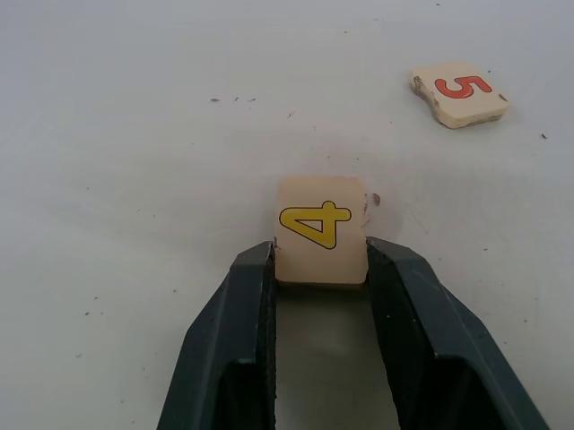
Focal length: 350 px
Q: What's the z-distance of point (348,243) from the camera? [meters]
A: 0.096
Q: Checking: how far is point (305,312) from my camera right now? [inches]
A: 3.7
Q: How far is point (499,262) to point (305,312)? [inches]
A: 2.3
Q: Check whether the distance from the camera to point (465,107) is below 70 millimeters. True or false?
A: false
